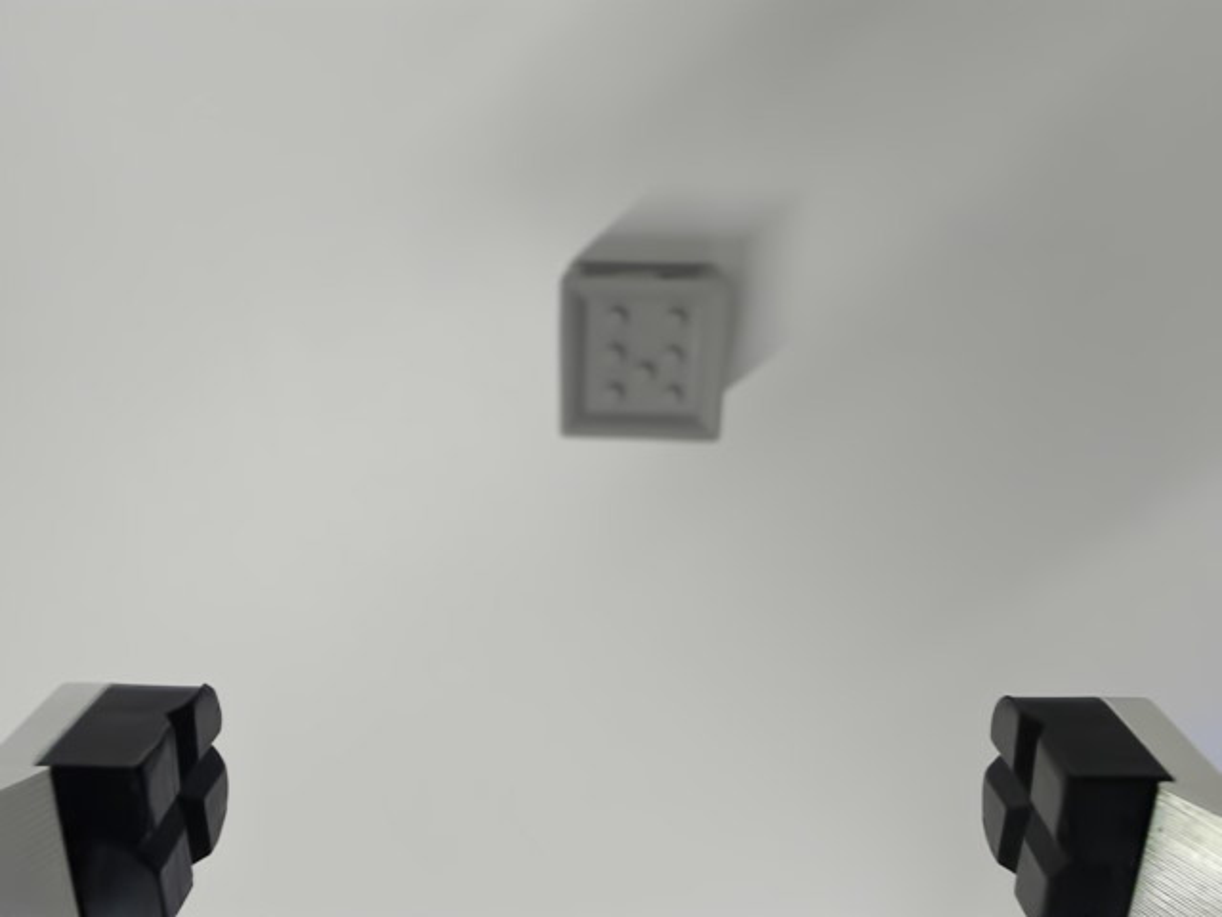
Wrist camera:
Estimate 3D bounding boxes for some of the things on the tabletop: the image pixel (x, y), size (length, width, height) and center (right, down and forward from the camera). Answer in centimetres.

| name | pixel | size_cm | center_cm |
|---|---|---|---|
| gray plastic block | [646, 344] | [5.4, 5.3, 5.0] | [1.2, -4.1, 34.1] |

